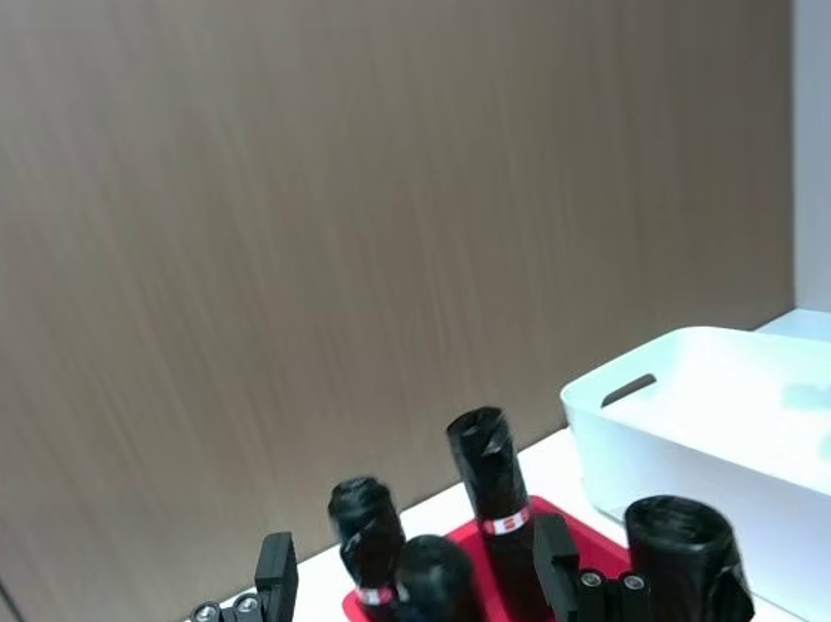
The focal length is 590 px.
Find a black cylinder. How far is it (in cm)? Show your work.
Location: (479, 436)
Opposite edges: (471, 412), (540, 620)
Size in the image = sqrt((540 - 471)^2 + (620 - 412)^2) = 219 px
Real size: about 16.1 cm
Depth = focal length * real size / size in the image = 590 * 16.1 / 219 = 43.4 cm
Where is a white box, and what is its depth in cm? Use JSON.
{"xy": [748, 425], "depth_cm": 56.3}
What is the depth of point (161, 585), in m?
0.517
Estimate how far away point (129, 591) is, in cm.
50.5
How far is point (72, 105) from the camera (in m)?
0.421
